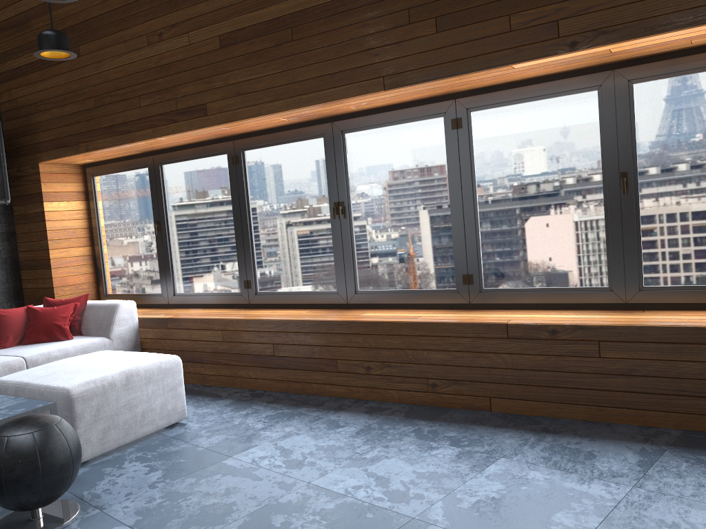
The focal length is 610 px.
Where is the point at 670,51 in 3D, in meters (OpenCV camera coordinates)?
(1.72, -1.15, 3.31)

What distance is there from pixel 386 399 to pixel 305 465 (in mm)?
1035

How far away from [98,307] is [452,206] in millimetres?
3011

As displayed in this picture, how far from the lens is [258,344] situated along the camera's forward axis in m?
4.47

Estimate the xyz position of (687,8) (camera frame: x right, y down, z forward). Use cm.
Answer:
(157, -120, 288)

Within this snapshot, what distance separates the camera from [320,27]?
391 centimetres

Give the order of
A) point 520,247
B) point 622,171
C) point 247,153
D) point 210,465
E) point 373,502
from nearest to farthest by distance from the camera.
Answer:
1. point 373,502
2. point 210,465
3. point 622,171
4. point 520,247
5. point 247,153

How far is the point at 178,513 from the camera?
2.62 m

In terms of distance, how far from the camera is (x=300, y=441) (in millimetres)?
3373

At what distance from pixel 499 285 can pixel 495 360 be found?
612 mm

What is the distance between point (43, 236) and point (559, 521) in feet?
16.8

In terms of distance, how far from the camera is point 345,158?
14.6 feet

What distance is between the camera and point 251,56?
4.22 metres

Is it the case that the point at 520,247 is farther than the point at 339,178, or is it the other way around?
the point at 339,178

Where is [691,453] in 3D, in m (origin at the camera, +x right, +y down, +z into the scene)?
(1.54, 0.87, 2.79)

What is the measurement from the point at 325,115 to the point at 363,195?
0.64 metres

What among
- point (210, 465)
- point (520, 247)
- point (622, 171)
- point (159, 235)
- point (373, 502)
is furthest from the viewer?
point (159, 235)

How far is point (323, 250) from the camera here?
4654 millimetres

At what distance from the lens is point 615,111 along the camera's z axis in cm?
349

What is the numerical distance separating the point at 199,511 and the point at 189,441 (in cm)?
95

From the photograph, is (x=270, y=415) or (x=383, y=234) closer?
(x=270, y=415)

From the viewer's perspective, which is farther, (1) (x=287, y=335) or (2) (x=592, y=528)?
(1) (x=287, y=335)

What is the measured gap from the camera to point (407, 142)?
420cm
